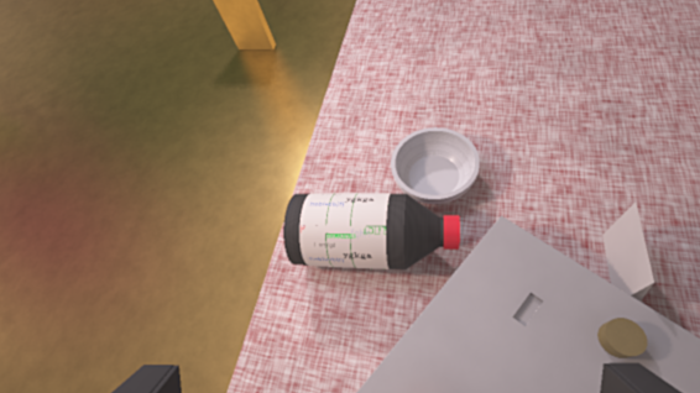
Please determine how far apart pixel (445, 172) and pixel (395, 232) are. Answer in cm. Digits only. 12.6
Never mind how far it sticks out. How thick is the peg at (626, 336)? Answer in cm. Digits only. 2.5
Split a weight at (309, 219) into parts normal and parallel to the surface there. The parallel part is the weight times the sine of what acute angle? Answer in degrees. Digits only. 10
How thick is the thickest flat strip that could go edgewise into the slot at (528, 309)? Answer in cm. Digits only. 1.1
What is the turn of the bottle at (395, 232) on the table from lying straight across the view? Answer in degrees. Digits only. 7
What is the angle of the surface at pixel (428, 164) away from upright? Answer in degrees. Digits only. 90
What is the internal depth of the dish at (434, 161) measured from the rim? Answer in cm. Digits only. 2.7
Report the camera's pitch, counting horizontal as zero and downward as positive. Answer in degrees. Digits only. 58
